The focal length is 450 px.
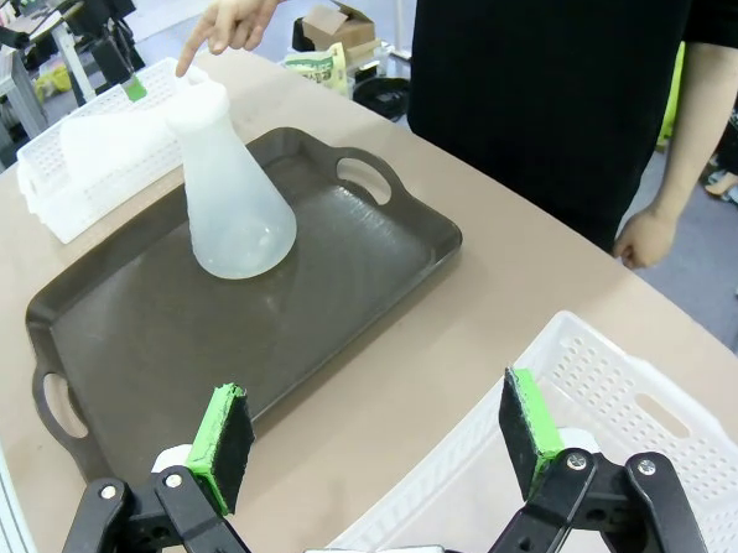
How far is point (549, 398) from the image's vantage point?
32.9 cm

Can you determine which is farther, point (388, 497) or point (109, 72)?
point (109, 72)

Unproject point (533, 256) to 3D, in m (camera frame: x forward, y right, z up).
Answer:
(0.417, 0.159, 0.020)

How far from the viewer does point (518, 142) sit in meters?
0.492

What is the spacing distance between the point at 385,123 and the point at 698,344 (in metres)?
0.451

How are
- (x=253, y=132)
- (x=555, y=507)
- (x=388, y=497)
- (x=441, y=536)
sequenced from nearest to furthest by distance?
1. (x=555, y=507)
2. (x=388, y=497)
3. (x=441, y=536)
4. (x=253, y=132)

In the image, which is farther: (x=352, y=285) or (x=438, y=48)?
(x=438, y=48)

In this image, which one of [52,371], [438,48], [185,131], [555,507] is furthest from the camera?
[438,48]

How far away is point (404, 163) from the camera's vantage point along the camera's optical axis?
1.672ft

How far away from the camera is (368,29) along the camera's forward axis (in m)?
2.018

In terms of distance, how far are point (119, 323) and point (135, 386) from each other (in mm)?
77

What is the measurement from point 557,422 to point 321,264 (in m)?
0.253

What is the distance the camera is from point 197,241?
0.391 m

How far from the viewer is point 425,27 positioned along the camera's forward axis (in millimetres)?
498

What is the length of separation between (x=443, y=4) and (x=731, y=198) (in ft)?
6.353

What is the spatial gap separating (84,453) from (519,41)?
0.565 metres

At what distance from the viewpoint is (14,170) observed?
62.6 cm

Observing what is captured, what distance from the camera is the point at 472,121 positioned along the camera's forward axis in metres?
0.522

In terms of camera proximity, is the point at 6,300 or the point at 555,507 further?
the point at 6,300

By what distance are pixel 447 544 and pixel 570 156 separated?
41.4 cm

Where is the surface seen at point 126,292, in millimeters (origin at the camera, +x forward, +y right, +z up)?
(420, -251, -16)

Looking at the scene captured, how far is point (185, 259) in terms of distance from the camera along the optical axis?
1.443 feet

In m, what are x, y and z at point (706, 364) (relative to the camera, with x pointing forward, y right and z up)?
(0.329, 0.314, -0.080)
